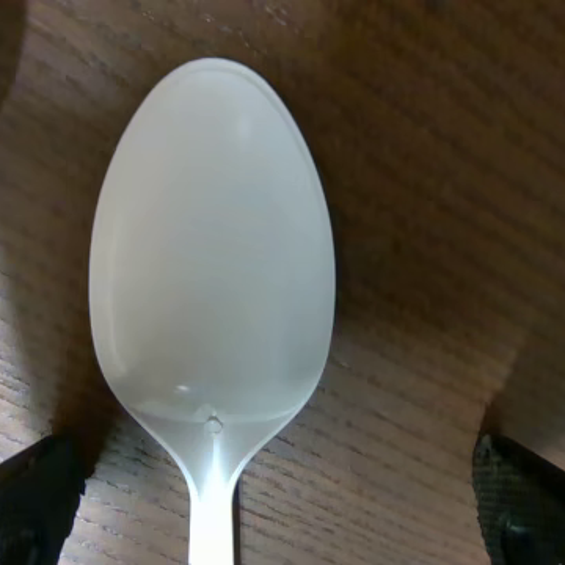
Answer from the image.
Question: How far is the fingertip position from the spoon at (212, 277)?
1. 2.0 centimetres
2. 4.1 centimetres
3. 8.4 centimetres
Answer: 2.

